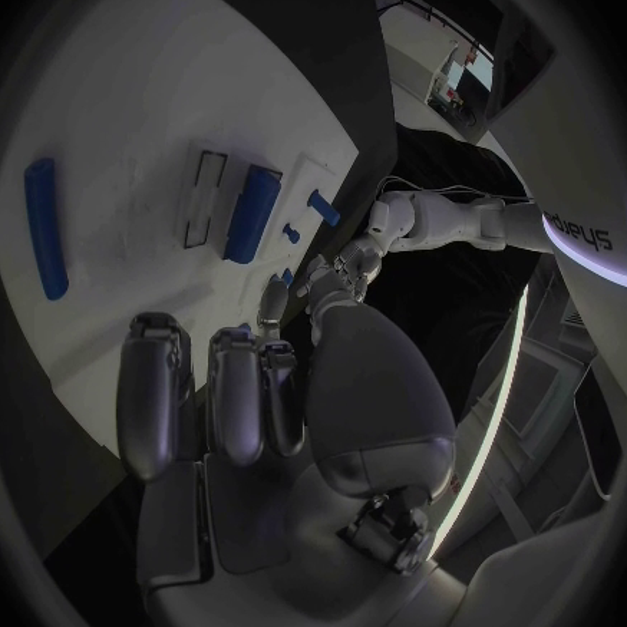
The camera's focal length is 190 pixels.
How far does the surface at column 439, row 347 sit from the surface at column 154, row 261? (in cm)
Answer:
Roughly 116.8 cm
Range to the surface at column 359, row 214? (in cm)
Answer:
Roughly 60.8 cm
Depth to the surface at column 287, row 251, please. (in cm)
Answer:
Roughly 29.3 cm
If you stretched a string from the surface at column 445, row 251 straight to the surface at column 287, row 251, how long would it be? (in cm)
Answer:
Roughly 115.9 cm
Which has the lower depth value, the surface at column 445, row 251 or the surface at column 154, row 261?
Answer:
The surface at column 154, row 261
Give me the range from the camera to the surface at column 439, row 347. (in cm)
Answer:
Roughly 93.2 cm
Has the surface at column 343, row 230 got more than 100 cm of space between it and the camera? (Y/N)
Answer:
N
